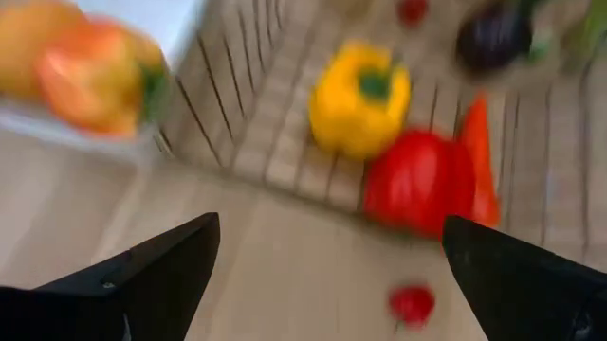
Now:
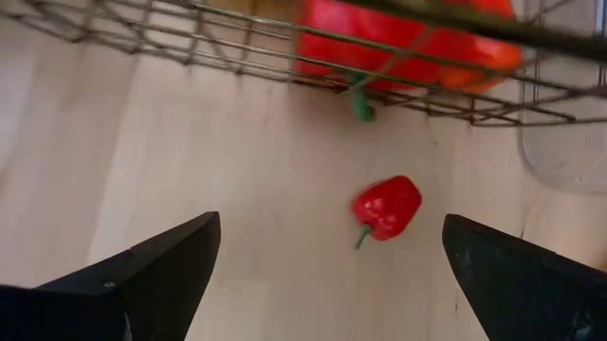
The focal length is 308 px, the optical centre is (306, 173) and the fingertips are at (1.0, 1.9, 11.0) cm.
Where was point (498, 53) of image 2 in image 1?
[485, 215]
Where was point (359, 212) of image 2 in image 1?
[398, 309]
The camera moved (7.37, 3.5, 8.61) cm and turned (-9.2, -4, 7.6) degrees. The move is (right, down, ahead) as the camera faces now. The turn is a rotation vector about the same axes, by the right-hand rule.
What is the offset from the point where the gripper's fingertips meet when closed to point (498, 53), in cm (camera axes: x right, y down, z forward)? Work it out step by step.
In image 1: (485, 215)
Lens distortion: small
Without the rotation = (485, 215) rotated by (9.2, 4, -7.6) degrees = (515, 140)
Parallax in y = 140 − 53 = 87 px
Pixels from centre = 140 − 173 = -33 px
Depth = (focal length × move down − pixels from centre × move ahead) / parallax = (308 × 3.5 − (-33) × 8.61) / 87 = (1078 − (-284.13)) / 87 = 1362.13 / 87 = 15.7 cm
Right of the camera ≈ 10.0 cm
Down from the camera ≈ -6.2 cm
From the fingertips = (right, down, depth) − fingertips = (10.0, -6.2, 15.7) − (1.0, 1.9, 11.0) = (9.0, -8.1, 4.7) cm
Is that point where the fingertips would close? no
